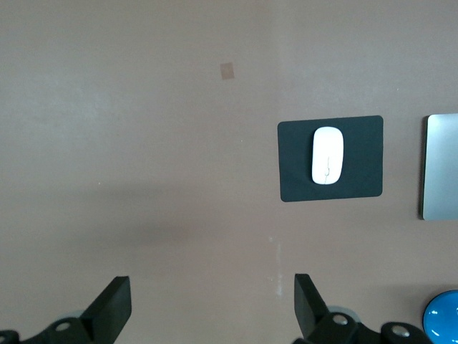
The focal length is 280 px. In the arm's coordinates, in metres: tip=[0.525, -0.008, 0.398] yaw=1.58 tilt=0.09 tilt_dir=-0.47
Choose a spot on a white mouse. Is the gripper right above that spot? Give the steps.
White mouse: pixel (328, 139)
Where the gripper would land: (234, 172)
Gap right in the picture ≈ 0.183 m
Gap up in the picture ≈ 0.065 m
Picture right, in the arm's axes = (cos(yaw), sin(yaw)) = (cos(1.58), sin(1.58)) = (-0.009, 1.000)
Picture up, in the arm's axes = (-sin(yaw), cos(yaw)) = (-1.000, -0.009)
Move = gap right × picture right + gap up × picture up = 0.183 × (-0.009, 1.000) + 0.065 × (-1.000, -0.009) = (-0.067, 0.182) m
Target = tip + move = (0.525, -0.008) + (-0.067, 0.182) = (0.458, 0.174) m
Distance to move = √((-0.067)² + 0.182²) = 0.194 m
Lined up (within 0.02 m)? 0.194 ≥ 0.02, so no
